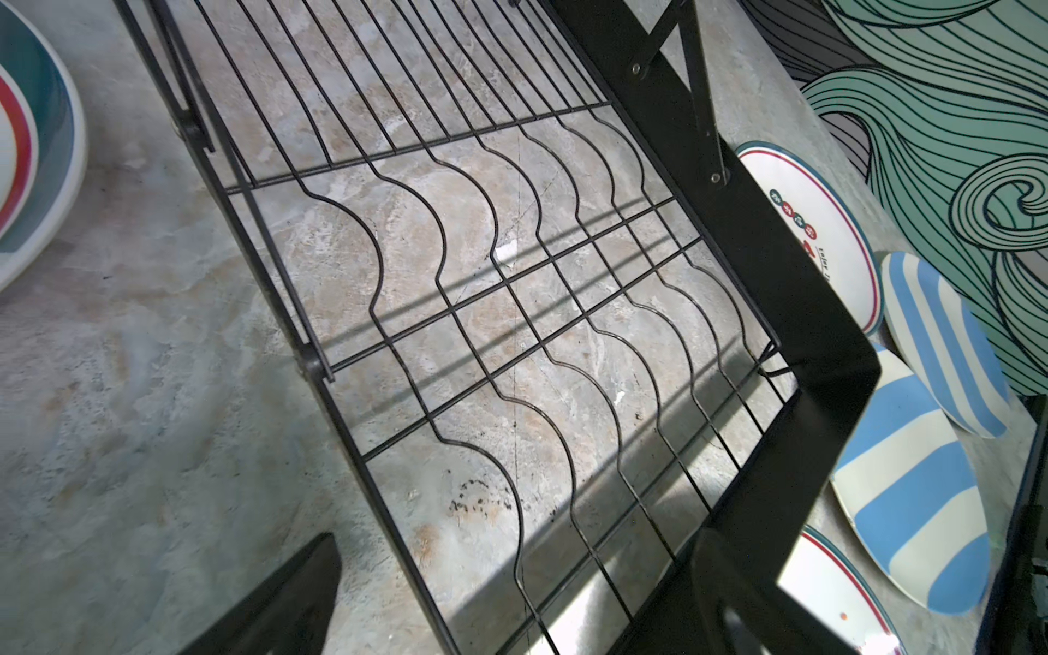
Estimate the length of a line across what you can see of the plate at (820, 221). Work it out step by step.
True span ≈ 18.7 cm
Opposite edges: (763, 142), (881, 307)
Span in the image = sqrt((881 - 763)^2 + (307 - 142)^2) = 203 px
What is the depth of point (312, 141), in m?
0.201
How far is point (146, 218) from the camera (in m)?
0.167
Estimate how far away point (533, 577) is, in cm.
17.5
